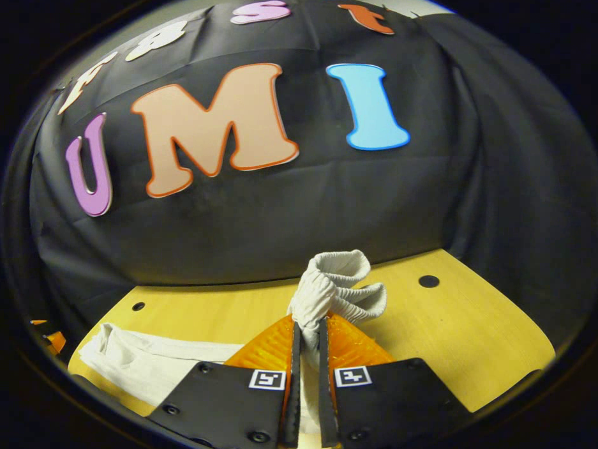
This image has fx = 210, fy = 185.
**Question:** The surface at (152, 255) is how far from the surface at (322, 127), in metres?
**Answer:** 0.473 metres

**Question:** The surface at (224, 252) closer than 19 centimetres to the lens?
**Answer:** No

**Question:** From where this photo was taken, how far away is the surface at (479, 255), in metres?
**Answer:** 0.379 metres

